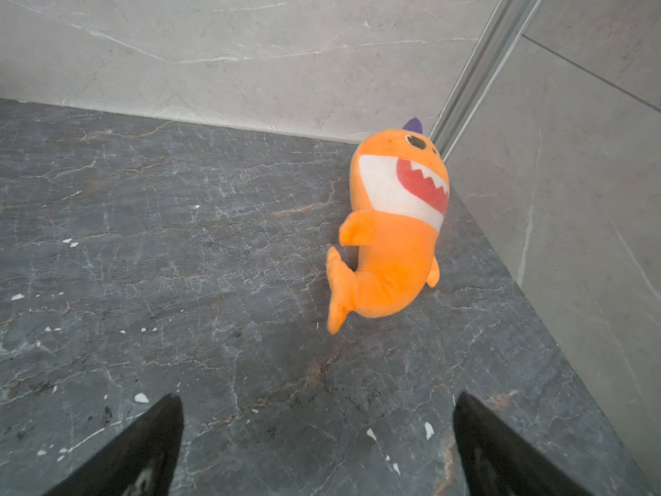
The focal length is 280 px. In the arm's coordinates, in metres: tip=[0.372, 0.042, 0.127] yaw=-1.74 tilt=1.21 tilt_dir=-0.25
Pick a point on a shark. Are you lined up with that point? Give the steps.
Shark: pixel (392, 253)
Where the gripper would land, going straight down: (279, 460)
Error right in the image ≈ 0.081 m
Error up in the image ≈ 0.135 m
Image right, in the arm's axes = (cos(yaw), sin(yaw)) = (cos(-1.74), sin(-1.74)) = (-0.168, -0.986)
Image up, in the arm's axes = (-sin(yaw), cos(yaw)) = (0.986, -0.168)
Move = error right × image right + error up × image up = 0.081 × (-0.168, -0.986) + 0.135 × (0.986, -0.168) = (0.120, -0.103) m
New position = tip + move = (0.372, 0.042) + (0.120, -0.103) = (0.492, -0.061) m
Length of the move = √(0.120² + (-0.103)²) = 0.158 m
Lined up (within 0.02 m)? 0.158 ≥ 0.02, so no
